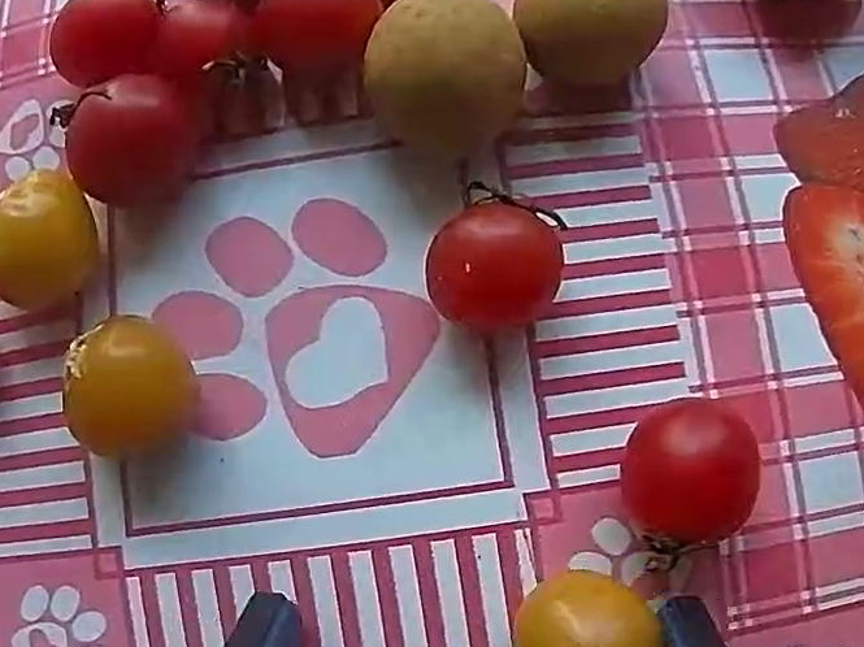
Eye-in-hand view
Right or left: which direction should I push the yellow cherry tomato at (585, 642) to widen its gap from the photo's centre line?
Answer: right
In a NumPy image array indexed as img[row, col] with row 0 at the top, is the row index of the yellow cherry tomato at (585, 642) larger than that of the red tomato at (689, 467)?
Answer: yes
